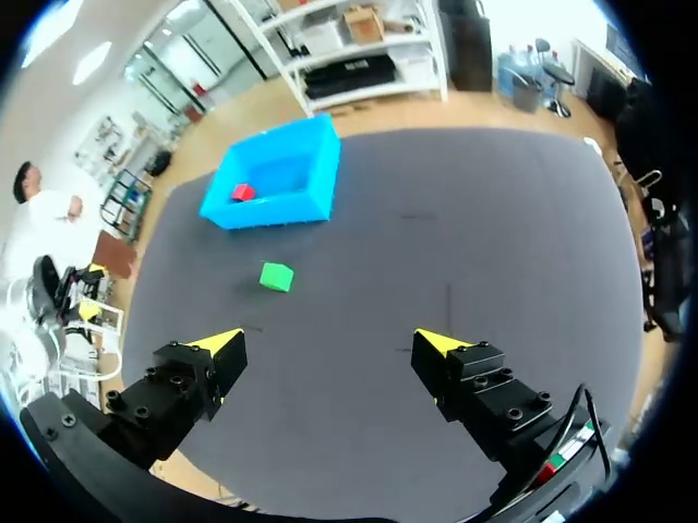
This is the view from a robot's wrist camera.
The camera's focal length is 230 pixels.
Input: What's the z-distance of the surface at (233, 372) from the camera? I need it in mm. Digits only.
Output: 85
Input: is the surface at (155, 177) closer than 6000 millimeters to the camera
Reply YES or NO.
Output: YES
Input: Guess how far the surface at (461, 96) is from the lens. I need it in mm. Digits only.
Output: 1258
Input: farther from camera: the surface at (398, 89) or the surface at (338, 250)?
Output: surface at (398, 89)
Input: From this vantage point, how far off is the surface at (476, 233)? I need it in mm. Digits only.
Output: 244
Input: Distance of the surface at (406, 439) from the lens? I need it in mm. Digits only.
Output: 184
Input: Straight-line distance, the surface at (233, 372) to the surface at (155, 177)? I need it in mm. Digits only.
Output: 4553
